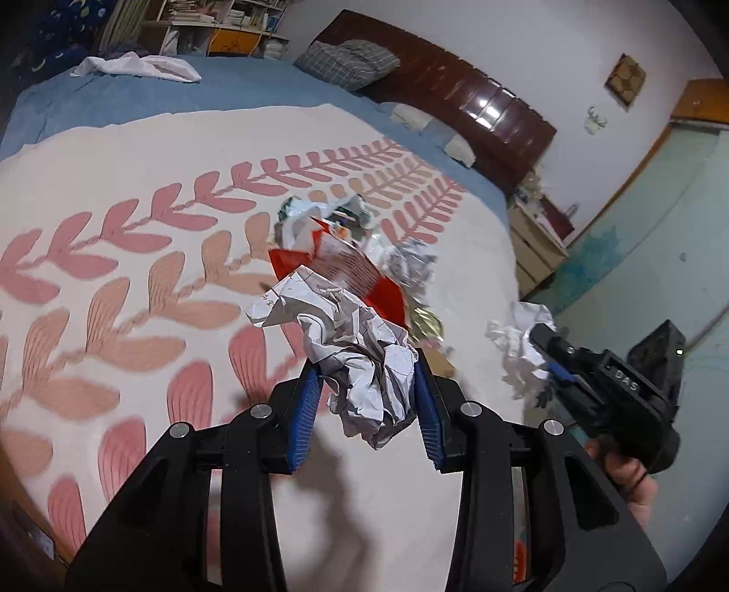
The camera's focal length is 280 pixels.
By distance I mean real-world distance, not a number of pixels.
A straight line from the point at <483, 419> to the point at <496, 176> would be 74.5 in long.
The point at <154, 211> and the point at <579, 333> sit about 61.5 in from each other.
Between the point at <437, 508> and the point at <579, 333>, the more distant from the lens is the point at <579, 333>.
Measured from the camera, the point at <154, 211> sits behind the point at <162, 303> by 2.2 in.
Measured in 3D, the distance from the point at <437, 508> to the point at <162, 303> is 11.4 in.
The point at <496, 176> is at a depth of 61.6 in.
